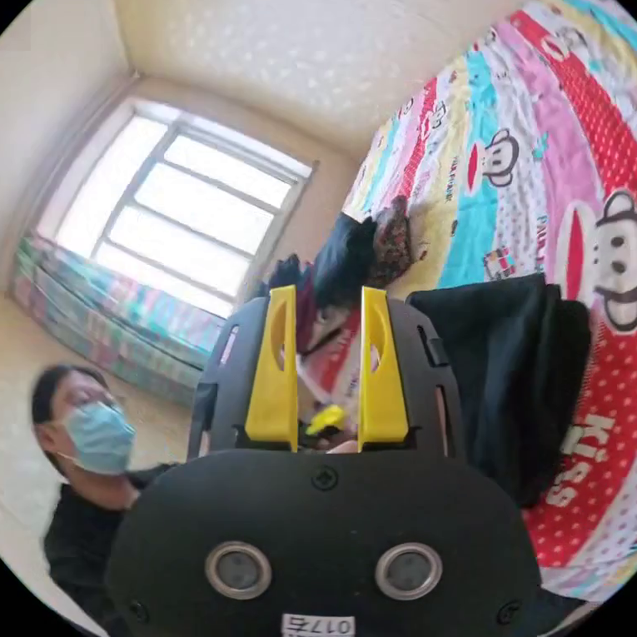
| sensor-to-point at x=420, y=199 distance | 56.4 centimeters |
| depth at the point at x=155, y=259 | 149.8 centimeters |
| d(the point at x=420, y=199, the point at x=245, y=188) | 161.3 centimeters |
| the point at x=155, y=259 → the point at x=160, y=419 length | 114.1 centimeters |
| the point at x=206, y=130 depth from viewpoint | 144.1 centimeters |
| depth reading for the point at x=464, y=158 | 44.1 centimeters |
| the point at x=149, y=414 camera range | 116.0 centimeters |
